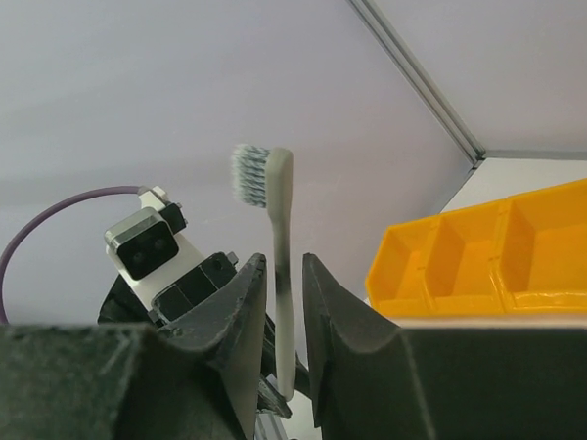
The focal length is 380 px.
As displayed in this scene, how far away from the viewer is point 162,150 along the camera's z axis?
27.39 inches

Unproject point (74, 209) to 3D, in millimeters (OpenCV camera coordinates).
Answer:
(-382, -18, 654)

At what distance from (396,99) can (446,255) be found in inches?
14.55

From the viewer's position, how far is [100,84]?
0.643 m

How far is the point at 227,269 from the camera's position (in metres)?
0.283

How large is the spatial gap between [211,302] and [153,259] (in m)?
0.203

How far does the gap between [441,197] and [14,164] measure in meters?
0.870

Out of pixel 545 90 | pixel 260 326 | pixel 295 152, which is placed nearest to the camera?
pixel 260 326

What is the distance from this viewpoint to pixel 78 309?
0.682 m

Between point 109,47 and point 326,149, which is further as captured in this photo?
point 326,149

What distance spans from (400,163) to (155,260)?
69.1 centimetres

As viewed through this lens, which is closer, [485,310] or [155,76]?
[485,310]

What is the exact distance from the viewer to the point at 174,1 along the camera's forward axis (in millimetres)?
657

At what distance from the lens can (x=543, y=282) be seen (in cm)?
53.8

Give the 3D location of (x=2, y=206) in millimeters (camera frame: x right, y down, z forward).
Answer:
(-490, -22, 627)

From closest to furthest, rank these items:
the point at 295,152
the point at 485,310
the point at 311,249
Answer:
the point at 485,310, the point at 295,152, the point at 311,249

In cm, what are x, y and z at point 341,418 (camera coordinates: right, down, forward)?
(0.8, 3.2, 6.1)

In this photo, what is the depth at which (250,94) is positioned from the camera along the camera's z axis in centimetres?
73.0

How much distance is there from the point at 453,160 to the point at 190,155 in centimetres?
60.5

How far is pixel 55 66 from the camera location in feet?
2.026

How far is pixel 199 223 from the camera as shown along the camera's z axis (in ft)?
2.428

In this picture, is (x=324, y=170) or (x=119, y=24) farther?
(x=324, y=170)

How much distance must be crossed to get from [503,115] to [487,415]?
0.843 metres
